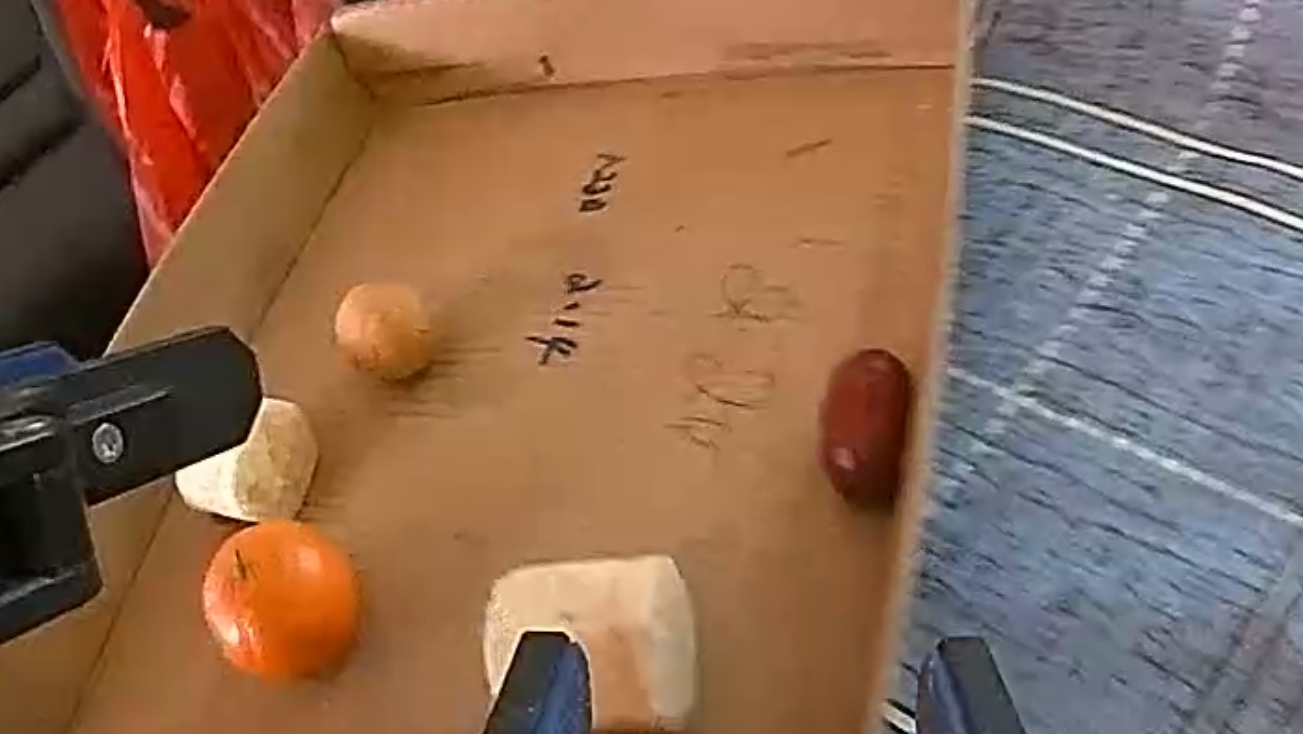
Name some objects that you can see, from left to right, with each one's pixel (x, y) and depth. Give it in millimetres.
1. orange fruit: [280, 598], 215 mm
2. red date: [868, 399], 220 mm

